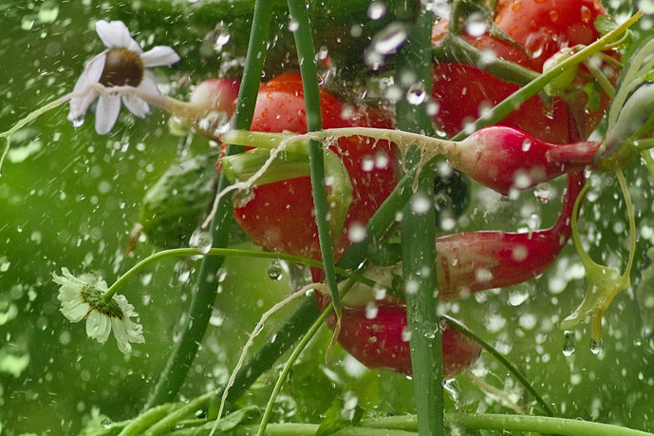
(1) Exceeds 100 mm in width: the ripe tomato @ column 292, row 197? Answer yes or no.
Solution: no
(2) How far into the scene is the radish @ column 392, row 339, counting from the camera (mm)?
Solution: 366 mm
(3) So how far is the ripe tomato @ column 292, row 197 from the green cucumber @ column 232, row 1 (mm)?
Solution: 75 mm
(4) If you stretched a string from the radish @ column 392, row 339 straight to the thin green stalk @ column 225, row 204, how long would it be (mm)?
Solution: 70 mm
